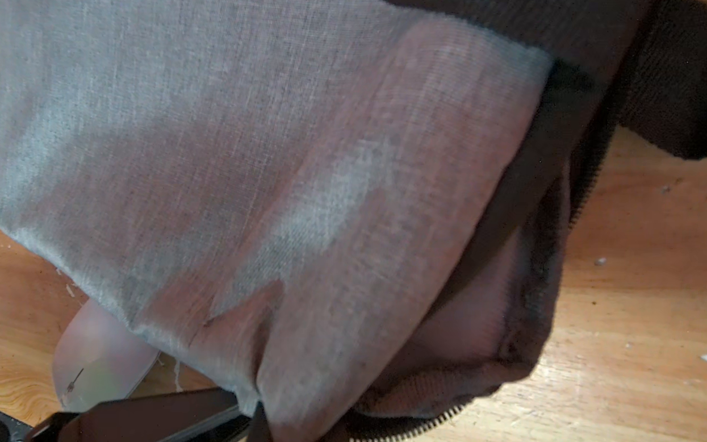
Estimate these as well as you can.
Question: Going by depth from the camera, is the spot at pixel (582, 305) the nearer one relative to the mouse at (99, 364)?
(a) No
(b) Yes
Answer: b

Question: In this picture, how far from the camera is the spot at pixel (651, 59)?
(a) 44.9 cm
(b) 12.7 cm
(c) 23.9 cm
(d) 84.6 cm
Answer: b

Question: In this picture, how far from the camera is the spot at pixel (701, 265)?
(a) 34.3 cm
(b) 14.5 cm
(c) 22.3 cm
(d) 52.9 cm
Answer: b

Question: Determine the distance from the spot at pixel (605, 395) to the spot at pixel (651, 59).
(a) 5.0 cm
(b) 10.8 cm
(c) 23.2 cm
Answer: b

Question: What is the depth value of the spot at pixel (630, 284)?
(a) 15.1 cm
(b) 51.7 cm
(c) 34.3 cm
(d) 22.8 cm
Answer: a

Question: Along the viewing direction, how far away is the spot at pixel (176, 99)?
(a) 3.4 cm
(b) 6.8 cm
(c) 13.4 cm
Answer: c

